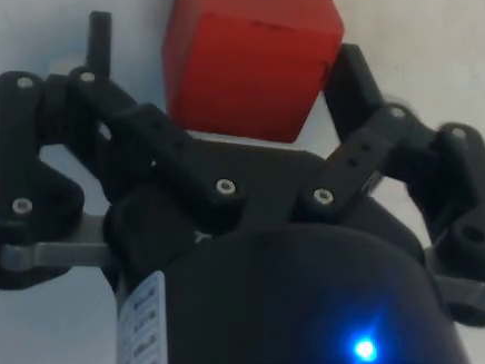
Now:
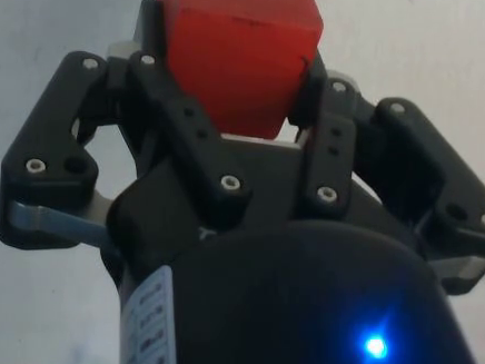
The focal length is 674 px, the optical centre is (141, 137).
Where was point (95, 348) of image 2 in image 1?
out of view
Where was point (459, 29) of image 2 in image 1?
out of view
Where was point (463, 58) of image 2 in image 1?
out of view
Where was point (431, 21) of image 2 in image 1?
out of view
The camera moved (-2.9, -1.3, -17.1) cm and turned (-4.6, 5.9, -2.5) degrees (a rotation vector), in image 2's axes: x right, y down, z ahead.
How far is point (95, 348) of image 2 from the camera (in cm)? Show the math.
Same point in image 1: out of view, so can't triangulate
Depth ≈ 71.6 cm
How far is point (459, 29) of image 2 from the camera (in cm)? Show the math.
Same point in image 1: out of view, so can't triangulate
Depth ≈ 43.6 cm
